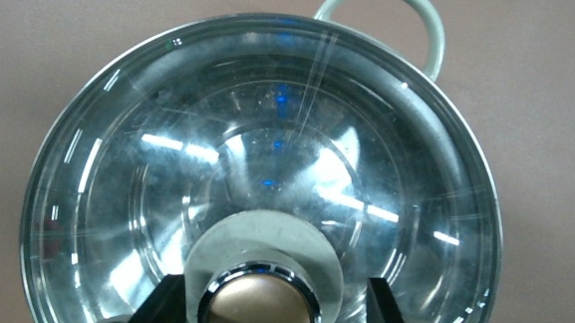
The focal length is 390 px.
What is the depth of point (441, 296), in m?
0.206
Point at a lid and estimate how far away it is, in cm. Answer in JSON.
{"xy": [231, 116], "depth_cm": 23.5}
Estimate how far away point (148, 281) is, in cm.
23.1
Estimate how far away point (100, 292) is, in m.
0.210
